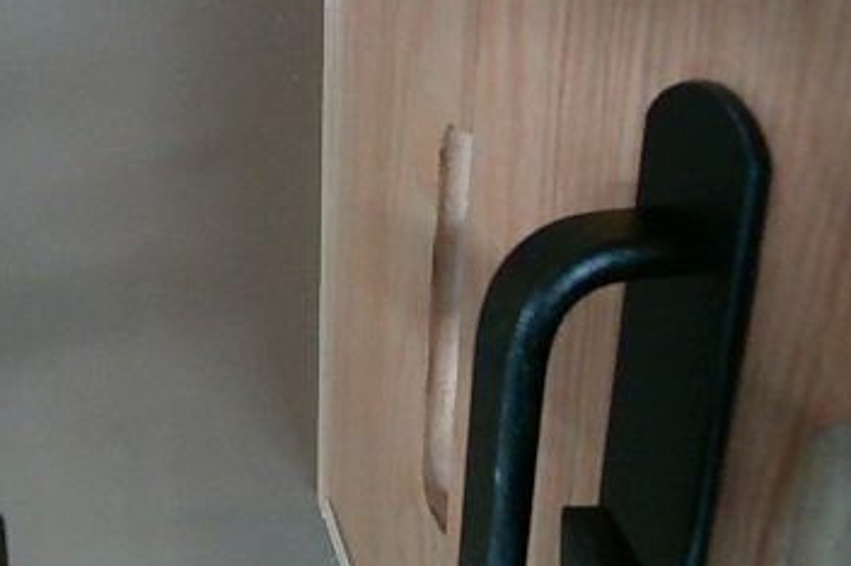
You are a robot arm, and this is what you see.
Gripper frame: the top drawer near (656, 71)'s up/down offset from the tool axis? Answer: up 7.1 centimeters
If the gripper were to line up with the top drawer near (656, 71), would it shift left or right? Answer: right
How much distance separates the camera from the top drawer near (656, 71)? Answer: 15.4 centimeters
